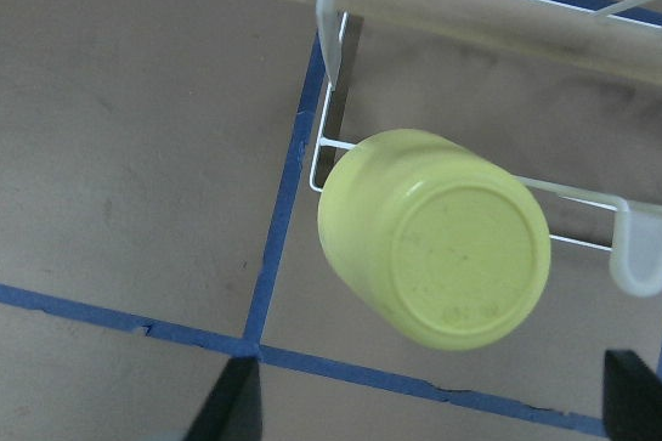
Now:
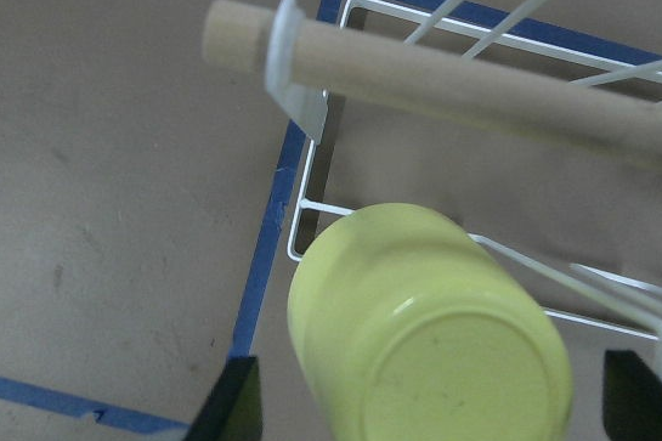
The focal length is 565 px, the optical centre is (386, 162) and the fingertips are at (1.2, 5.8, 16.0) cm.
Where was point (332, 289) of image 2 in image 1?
[358, 188]
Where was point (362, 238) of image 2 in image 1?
[382, 149]
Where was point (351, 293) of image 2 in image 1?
[377, 183]
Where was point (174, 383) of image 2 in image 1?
[212, 300]
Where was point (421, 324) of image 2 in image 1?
[433, 195]
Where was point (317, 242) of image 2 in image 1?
[341, 162]
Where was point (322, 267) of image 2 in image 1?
[349, 175]
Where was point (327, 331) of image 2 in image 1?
[356, 218]
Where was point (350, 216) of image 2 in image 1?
[369, 139]
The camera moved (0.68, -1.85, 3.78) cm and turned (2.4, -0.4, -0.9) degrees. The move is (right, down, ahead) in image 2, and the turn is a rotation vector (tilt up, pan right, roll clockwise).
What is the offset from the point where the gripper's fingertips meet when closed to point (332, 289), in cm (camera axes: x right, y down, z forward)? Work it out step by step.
Same point in image 1: (358, 188)
Lens distortion: small
With the camera's turn undone = (358, 188) rotated by (-2.4, 0.4, 0.9) degrees = (361, 211)
Disparity in y = 211 - 289 = -78 px
Pixels from centre = 211 - 162 = 49 px
Depth = (focal length * move down - pixels from centre * move ahead) / disparity = (565 * (-1.85) - 49 * 3.78) / (-78) = (-1045.25 - 185.22) / (-78) = -1230.47 / (-78) = 15.8 cm
Right of the camera = (x - centre x) * depth / focal length = (332 - 386) * 15.8 / 565 = -1.5 cm
Down from the camera = (y - centre y) * depth / focal length = (289 - 162) * 15.8 / 565 = 3.6 cm
Offset = (right, down, depth) - fingertips = (-1.5, 3.6, 15.8) - (1.2, 5.8, 16.0) = (-2.7, -2.2, -0.2) cm
Would closing now pinch that exact spot? no
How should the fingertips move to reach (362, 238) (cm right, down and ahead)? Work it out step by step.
Same point in image 1: (382, 149)
Lens distortion: small
With the camera's turn undone = (382, 149) rotated by (-2.4, 0.4, 0.9) degrees = (386, 173)
Disparity in y = 173 - 238 = -65 px
Pixels from centre = 173 - 162 = 11 px
Depth = (focal length * move down - pixels from centre * move ahead) / disparity = (565 * (-1.85) - 11 * 3.78) / (-65) = (-1045.25 - 41.58) / (-65) = -1086.83 / (-65) = 16.7 cm
Right of the camera = (x - centre x) * depth / focal length = (362 - 386) * 16.7 / 565 = -0.7 cm
Down from the camera = (y - centre y) * depth / focal length = (238 - 162) * 16.7 / 565 = 2.2 cm
Offset = (right, down, depth) - fingertips = (-0.7, 2.2, 16.7) - (1.2, 5.8, 16.0) = (-1.9, -3.6, 0.7) cm
Would closing now pinch that exact spot? no
